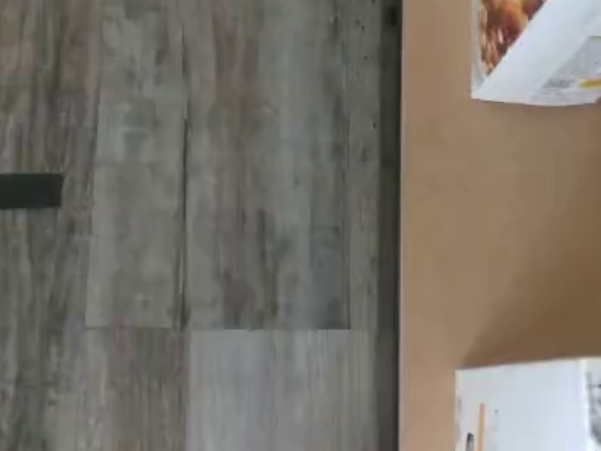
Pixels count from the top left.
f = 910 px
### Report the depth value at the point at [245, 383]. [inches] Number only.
18.4

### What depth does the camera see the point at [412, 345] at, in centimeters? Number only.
40.1

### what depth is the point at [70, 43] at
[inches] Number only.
19.5

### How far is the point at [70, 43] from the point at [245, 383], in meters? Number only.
0.205

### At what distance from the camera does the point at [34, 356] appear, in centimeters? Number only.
46.6

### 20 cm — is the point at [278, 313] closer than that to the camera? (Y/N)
N.

